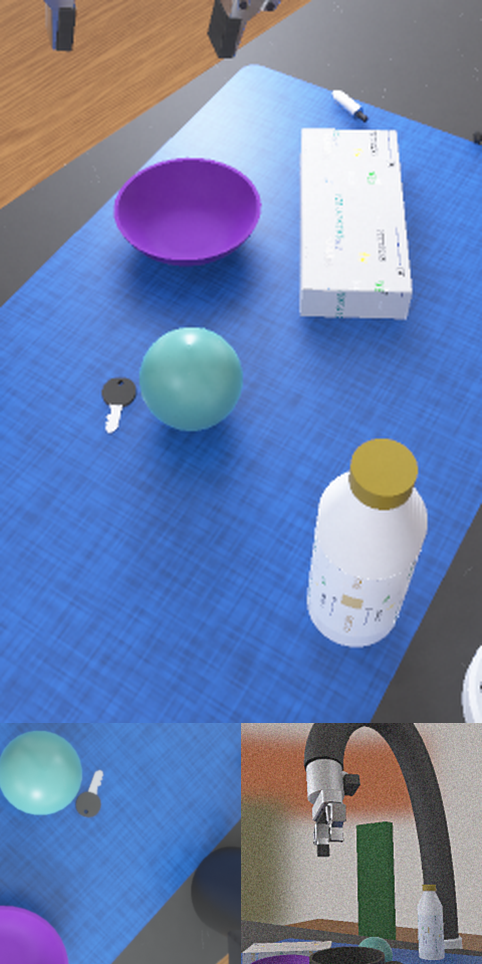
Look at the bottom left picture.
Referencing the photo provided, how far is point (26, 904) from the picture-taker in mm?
339

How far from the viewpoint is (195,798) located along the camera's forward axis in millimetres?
381

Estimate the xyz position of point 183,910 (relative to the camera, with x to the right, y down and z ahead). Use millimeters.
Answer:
(61, 64, 386)

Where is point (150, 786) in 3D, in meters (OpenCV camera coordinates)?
(0.028, -0.054, 0.366)

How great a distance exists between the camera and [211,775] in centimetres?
38.4

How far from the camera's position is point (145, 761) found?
1.188 feet

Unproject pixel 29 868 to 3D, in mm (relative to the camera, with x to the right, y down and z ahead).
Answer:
(-80, 22, 338)

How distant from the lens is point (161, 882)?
377 mm

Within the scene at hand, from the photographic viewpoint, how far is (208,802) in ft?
1.265

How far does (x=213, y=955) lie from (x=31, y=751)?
26.9 cm

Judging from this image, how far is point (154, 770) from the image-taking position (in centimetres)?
36.6

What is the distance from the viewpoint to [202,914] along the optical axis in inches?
14.74

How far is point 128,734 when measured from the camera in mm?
355
